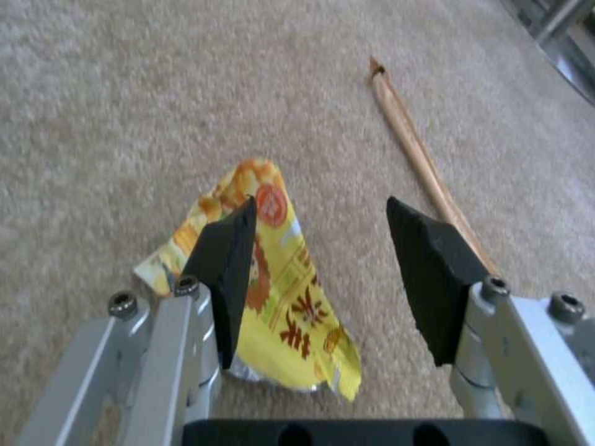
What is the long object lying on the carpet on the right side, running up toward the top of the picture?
It is a light brown stick that looks wooden.
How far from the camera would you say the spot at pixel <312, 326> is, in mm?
160 mm
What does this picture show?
It shows an open two-fingered gripper over a carpet with a yellow wrapper and a light brown stick on it.
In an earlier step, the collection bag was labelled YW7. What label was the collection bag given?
The collection bag was labelled YW7.
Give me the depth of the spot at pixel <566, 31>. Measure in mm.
951 mm
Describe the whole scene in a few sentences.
A gripper with two black fingers on grey metal arms is held open above a speckled beige carpet. A crumpled yellow wrapper with red and orange markings lies partly behind the left finger, and a long, light brown stick lies on the right. Part of a shiny metal object shows in the top right corner.
